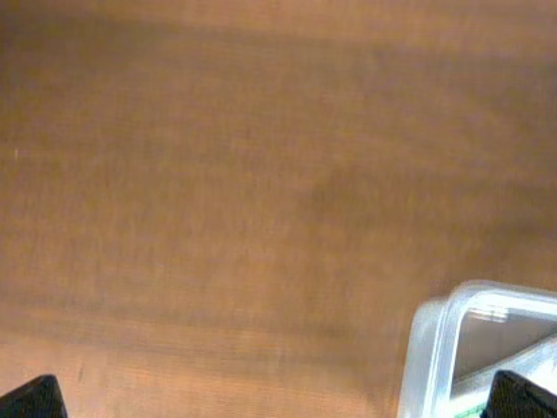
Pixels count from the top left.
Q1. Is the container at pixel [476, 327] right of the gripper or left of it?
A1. right

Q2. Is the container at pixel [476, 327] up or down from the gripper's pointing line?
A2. down

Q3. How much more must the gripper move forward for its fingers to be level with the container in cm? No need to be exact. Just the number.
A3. 20

